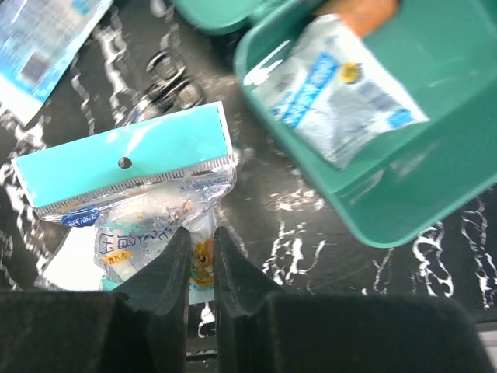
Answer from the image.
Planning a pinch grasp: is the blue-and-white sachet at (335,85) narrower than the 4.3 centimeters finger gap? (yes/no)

No

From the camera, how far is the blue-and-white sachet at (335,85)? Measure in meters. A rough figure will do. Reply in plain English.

Seen from the camera, the blue-and-white sachet at (335,85) lies at a depth of 0.26 meters.

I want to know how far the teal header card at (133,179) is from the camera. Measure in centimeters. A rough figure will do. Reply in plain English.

The z-distance from the camera to the teal header card at (133,179) is 12 centimeters.

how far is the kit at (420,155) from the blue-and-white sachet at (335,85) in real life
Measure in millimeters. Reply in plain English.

The distance separating the blue-and-white sachet at (335,85) and the kit at (420,155) is roughly 93 millimeters.

